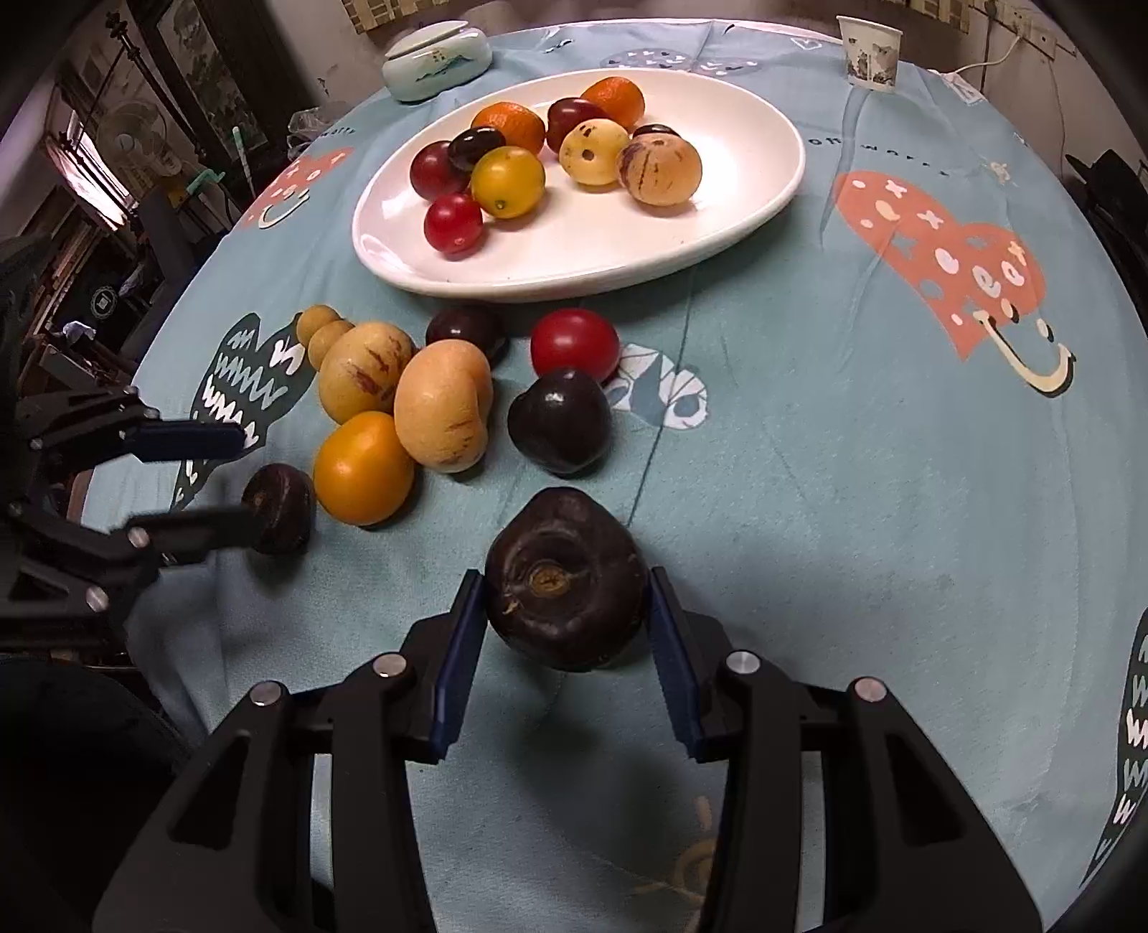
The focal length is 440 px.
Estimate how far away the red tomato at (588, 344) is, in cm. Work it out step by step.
Physical size ≈ 3.1 cm
Edges: (531, 339), (620, 348)
Size in the image = √((620 − 531)² + (348 − 339)²) = 89 px
Distance from the camera = focal length × physical size / size in the image = 440 × 3.1 / 89 = 15.3 cm
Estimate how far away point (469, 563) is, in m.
0.145
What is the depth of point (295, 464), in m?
0.180
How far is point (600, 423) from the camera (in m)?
0.135
